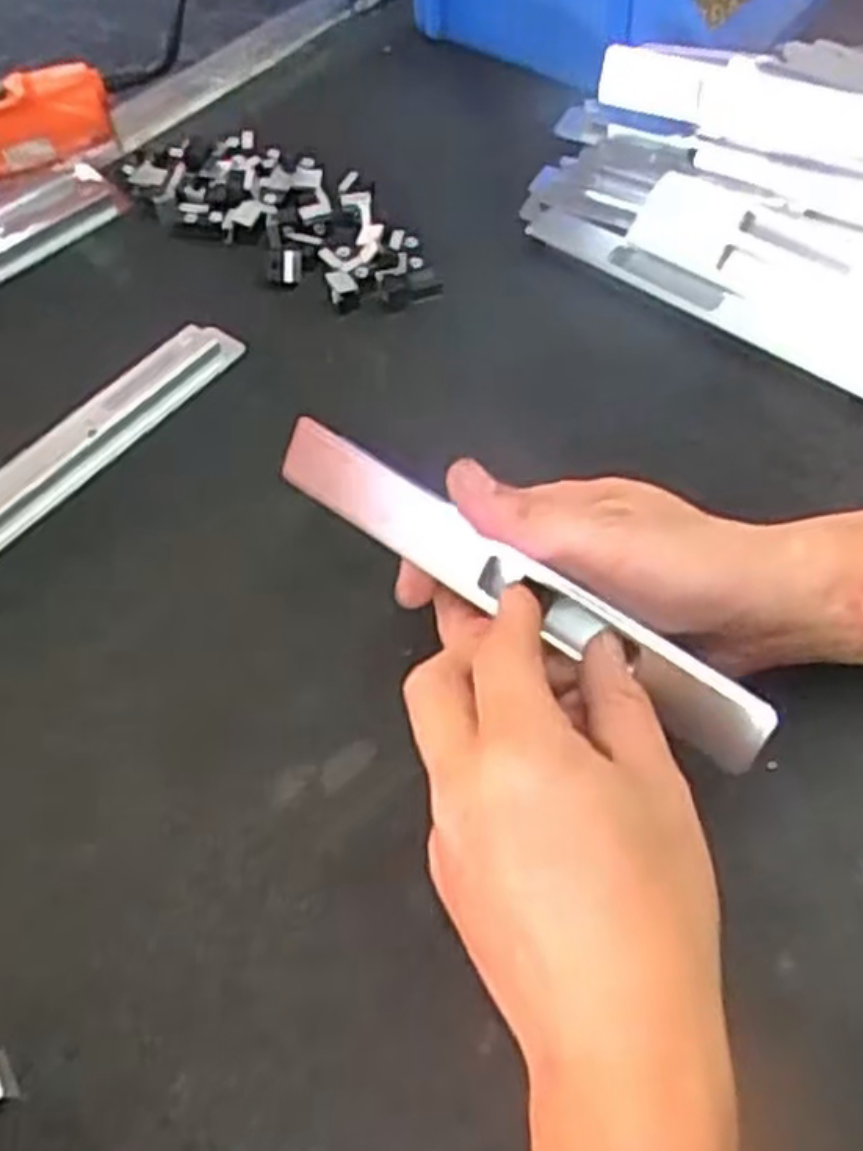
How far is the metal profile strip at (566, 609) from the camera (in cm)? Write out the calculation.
Edge pixels: (288, 440), (764, 750)
Real size ≈ 20.8 cm
Size in the image = √((764 - 288)² + (750 - 440)²) = 568 px
Focal length ≈ 1050 px
Depth = focal length × real size / size in the image = 1050 × 20.8 / 568 = 38.5 cm
